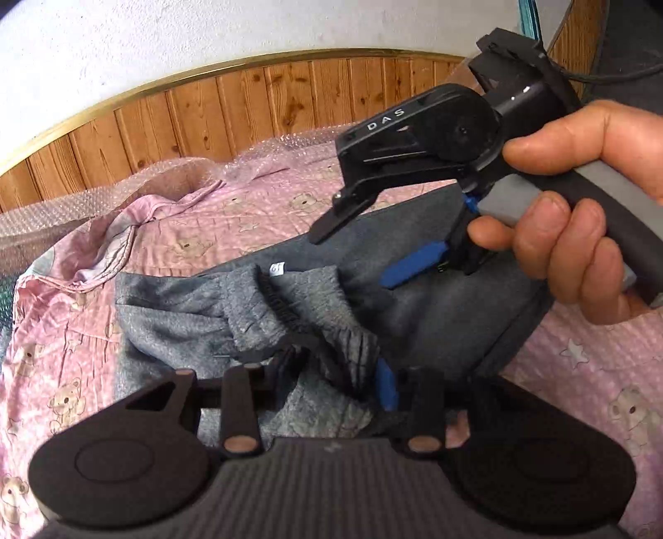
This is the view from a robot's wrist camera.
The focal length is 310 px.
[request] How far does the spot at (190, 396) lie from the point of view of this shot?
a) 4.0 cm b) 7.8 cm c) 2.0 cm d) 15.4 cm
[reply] b) 7.8 cm
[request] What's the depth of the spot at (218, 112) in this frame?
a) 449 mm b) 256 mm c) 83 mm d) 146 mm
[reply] a) 449 mm
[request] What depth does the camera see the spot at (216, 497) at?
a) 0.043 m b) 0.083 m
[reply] a) 0.043 m
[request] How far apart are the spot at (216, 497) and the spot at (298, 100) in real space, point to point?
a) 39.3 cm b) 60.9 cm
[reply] b) 60.9 cm
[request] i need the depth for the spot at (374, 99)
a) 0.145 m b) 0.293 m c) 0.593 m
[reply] c) 0.593 m
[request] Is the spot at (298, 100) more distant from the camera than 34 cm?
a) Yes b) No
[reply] a) Yes
